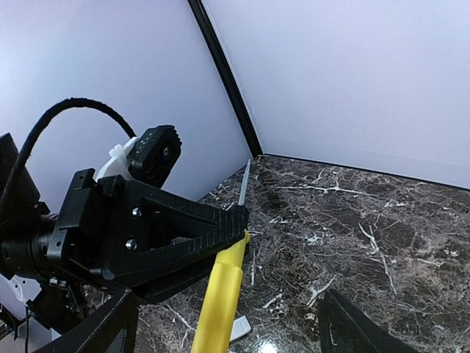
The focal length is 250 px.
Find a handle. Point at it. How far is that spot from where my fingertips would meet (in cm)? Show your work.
Where the fingertips would meet: pixel (229, 304), depth ≈ 9.4 cm
Handle: pixel (220, 294), depth ≈ 12.1 cm
Ahead = object depth − fingertip depth = 12.1 − 9.4 = 2.7 cm
Right of the fingertips ≈ -0.4 cm
Down from the fingertips ≈ 0.9 cm
Total distance = √(ahead² + right² + down²) = √(2.7² + (-0.4)² + 0.9²) = 2.9 cm
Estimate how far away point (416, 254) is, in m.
0.316
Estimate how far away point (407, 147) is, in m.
0.457
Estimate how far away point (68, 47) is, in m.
0.508
